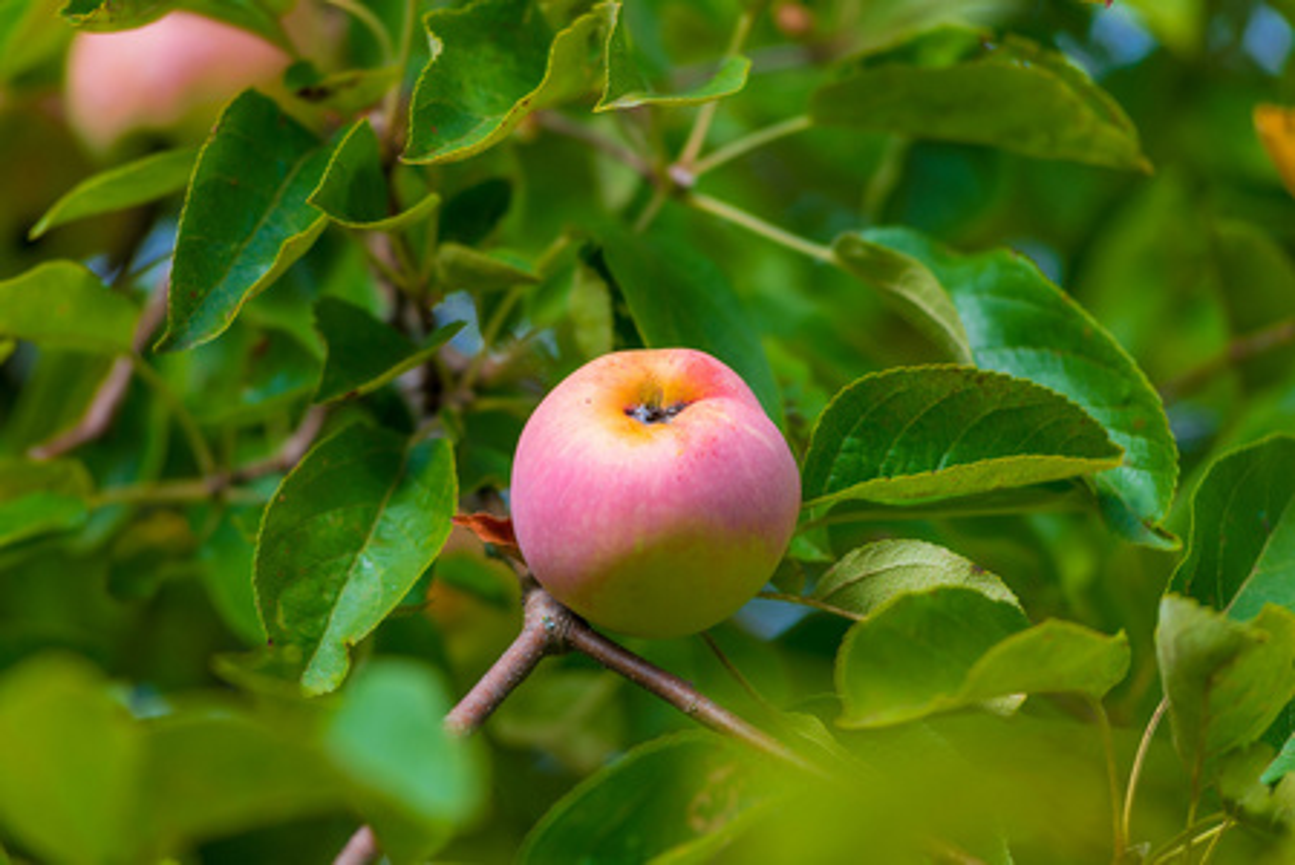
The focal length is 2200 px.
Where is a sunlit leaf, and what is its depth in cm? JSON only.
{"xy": [1065, 367], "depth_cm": 54.4}
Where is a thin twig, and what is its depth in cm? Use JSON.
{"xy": [676, 693], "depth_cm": 46.7}
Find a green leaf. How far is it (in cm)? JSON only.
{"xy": [987, 102], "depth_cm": 57.9}
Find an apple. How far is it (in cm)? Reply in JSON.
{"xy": [653, 491], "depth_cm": 45.3}
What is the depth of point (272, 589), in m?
0.494
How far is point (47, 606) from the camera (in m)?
0.755
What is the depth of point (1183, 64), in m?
0.867
